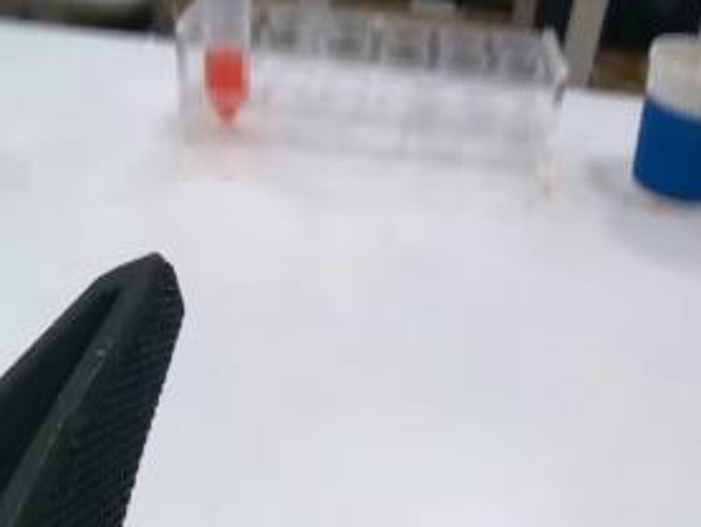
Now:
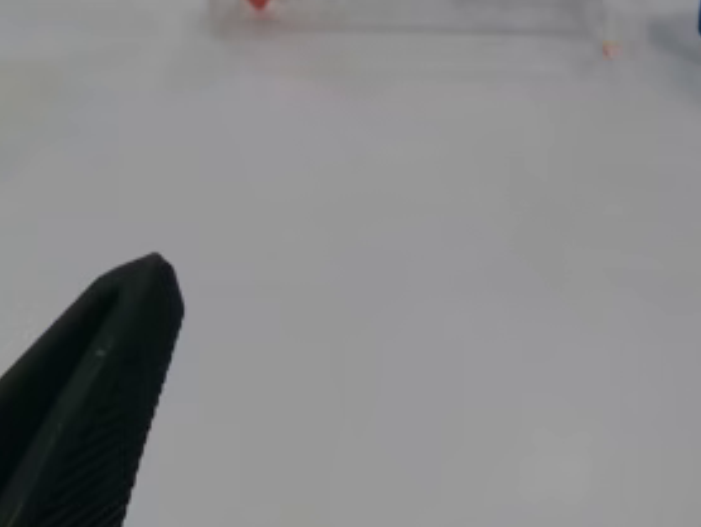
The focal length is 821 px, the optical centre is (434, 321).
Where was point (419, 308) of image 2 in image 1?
[364, 420]
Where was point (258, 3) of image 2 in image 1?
[226, 116]
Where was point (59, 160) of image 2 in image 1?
[20, 249]
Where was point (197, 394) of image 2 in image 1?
[144, 492]
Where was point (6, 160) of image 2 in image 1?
out of view
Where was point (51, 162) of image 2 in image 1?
[13, 251]
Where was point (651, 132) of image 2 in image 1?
[587, 265]
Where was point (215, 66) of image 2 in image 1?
[181, 170]
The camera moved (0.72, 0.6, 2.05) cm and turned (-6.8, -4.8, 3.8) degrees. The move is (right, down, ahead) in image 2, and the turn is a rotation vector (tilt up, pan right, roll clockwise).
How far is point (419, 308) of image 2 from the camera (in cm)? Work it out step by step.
In image 1: (364, 420)
Lens distortion: small
Without the rotation = (364, 420) rotated by (6.8, 4.8, -3.8) degrees = (437, 324)
Shift in x = 437 - 419 = 18 px
Pixels from centre = 437 - 434 = 3 px
Depth = (focal length * move right - pixels from centre * move ahead) / shift = (821 * 0.72 - 3 * 2.05) / 18 = (591.12 - 6.15) / 18 = 584.97 / 18 = 32.5 cm
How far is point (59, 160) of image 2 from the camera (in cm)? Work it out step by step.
In image 1: (20, 249)
Lens distortion: small
Without the rotation = (20, 249) rotated by (6.8, 4.8, -3.8) degrees = (91, 179)
Shift in x = 91 - 59 = 32 px
Pixels from centre = 91 - 434 = -343 px
Depth = (focal length * move right - pixels from centre * move ahead) / shift = (821 * 0.72 - (-343) * 2.05) / 32 = (591.12 - (-703.15)) / 32 = 1294.27 / 32 = 40.4 cm
